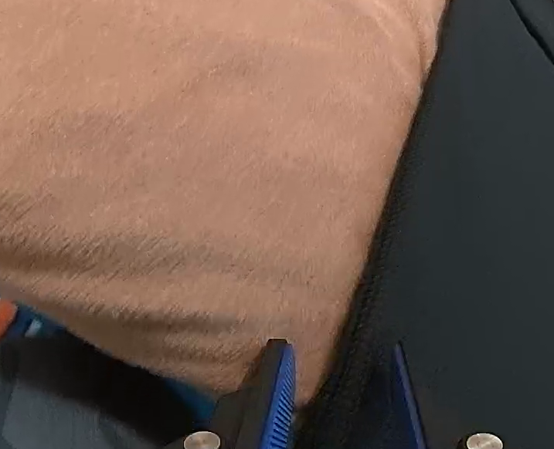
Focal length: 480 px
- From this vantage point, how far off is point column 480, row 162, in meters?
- approximately 0.202 m
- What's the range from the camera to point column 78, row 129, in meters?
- approximately 0.105 m
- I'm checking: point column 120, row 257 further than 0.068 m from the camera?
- yes
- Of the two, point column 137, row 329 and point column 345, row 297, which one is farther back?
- point column 345, row 297
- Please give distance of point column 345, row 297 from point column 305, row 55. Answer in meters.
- approximately 0.083 m
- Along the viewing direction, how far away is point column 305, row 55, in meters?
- approximately 0.158 m
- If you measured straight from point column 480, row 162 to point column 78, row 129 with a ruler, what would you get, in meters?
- approximately 0.171 m
